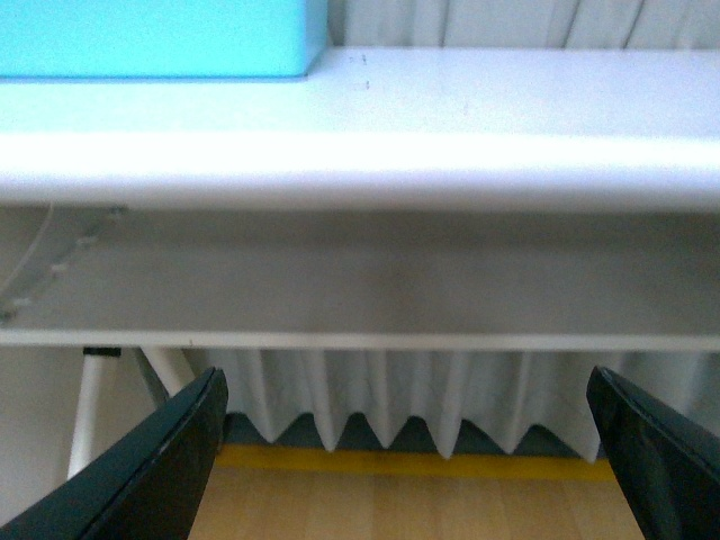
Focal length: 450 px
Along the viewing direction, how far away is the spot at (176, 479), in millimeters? 78 millimeters
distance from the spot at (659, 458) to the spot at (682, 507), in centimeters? 0.8 centimeters
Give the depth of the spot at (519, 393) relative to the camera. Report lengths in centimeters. 79.4 centimeters
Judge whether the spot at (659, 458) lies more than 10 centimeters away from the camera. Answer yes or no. No
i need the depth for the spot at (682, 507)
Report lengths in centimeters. 7.4 centimeters
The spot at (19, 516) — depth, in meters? 0.061 meters
